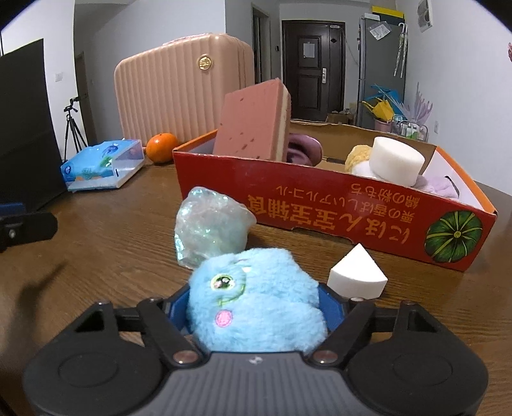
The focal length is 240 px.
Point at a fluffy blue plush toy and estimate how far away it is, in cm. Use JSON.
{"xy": [253, 297], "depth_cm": 11.3}
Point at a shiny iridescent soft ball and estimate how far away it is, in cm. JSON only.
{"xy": [208, 233], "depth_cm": 16.5}
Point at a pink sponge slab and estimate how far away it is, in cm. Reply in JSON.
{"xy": [253, 124], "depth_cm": 21.3}
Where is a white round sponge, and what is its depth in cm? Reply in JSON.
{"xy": [397, 161], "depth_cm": 20.0}
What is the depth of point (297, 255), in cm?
20.4
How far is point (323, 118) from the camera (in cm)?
417.0
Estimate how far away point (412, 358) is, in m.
0.048
